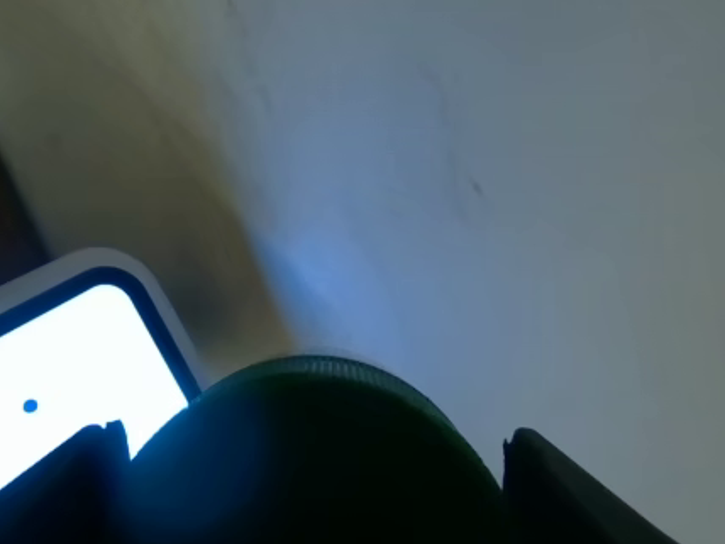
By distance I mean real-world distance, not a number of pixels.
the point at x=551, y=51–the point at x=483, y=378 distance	11.2cm
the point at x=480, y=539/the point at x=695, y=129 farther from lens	the point at x=695, y=129
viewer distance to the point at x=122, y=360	18.1cm
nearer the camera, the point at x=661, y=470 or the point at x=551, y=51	the point at x=551, y=51
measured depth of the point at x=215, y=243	22.9cm
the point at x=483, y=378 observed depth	20.8cm
